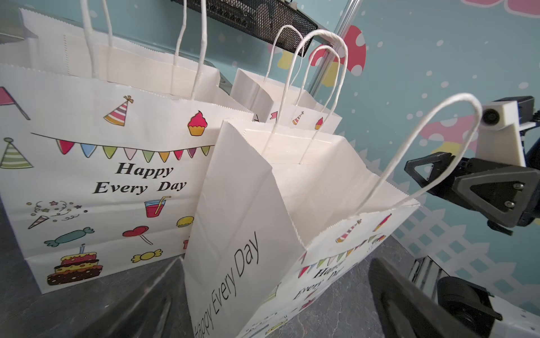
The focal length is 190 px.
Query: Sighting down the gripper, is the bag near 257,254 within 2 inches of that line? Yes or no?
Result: yes
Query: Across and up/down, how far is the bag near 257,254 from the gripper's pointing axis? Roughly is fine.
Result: left by 1 centimeter, down by 4 centimeters
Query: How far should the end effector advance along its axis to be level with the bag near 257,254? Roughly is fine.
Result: approx. 4 centimeters
